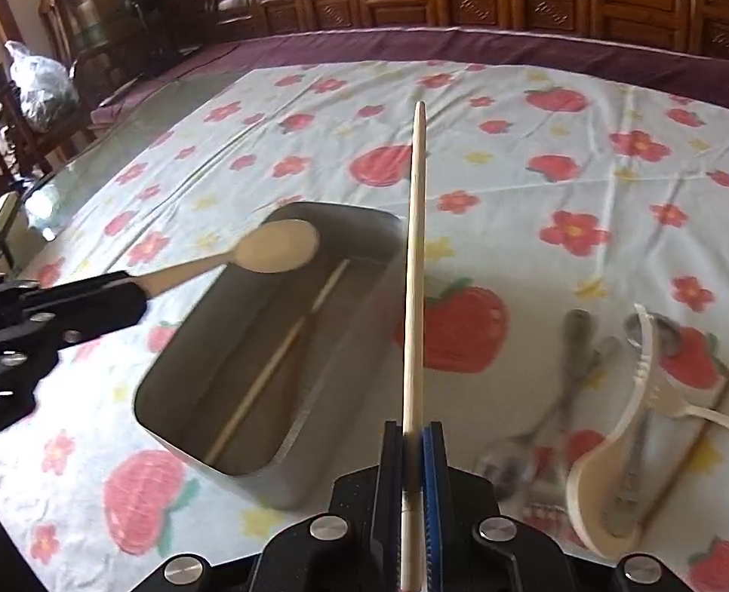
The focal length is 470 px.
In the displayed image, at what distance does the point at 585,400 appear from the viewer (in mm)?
256

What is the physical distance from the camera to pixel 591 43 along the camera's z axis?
924mm

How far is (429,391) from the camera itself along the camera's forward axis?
0.941 ft

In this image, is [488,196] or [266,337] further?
[488,196]

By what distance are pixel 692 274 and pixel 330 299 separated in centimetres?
28.7

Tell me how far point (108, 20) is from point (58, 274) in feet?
5.290

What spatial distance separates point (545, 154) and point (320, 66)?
1.603 ft

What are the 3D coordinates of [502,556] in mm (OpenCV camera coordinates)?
(23, 45, 69)

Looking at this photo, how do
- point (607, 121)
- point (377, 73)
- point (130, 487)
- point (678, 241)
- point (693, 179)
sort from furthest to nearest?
point (377, 73)
point (607, 121)
point (693, 179)
point (678, 241)
point (130, 487)

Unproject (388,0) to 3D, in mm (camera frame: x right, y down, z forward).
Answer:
(50, -912, 1222)

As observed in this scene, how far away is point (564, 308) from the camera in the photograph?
0.306m

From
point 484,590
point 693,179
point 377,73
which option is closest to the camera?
point 484,590

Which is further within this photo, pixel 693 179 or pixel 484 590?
pixel 693 179

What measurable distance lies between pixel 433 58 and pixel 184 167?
0.669 metres

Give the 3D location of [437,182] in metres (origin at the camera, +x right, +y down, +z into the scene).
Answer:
(0.068, -0.109, 0.434)

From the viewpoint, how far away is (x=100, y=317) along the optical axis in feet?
0.520

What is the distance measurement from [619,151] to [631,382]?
284 millimetres

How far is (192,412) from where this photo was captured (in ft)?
1.026

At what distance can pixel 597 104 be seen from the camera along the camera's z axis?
49.7 cm

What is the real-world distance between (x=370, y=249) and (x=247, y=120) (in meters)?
0.409

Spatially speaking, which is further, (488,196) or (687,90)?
(687,90)

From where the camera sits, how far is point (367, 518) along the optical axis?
8.4 cm

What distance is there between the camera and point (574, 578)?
61 mm
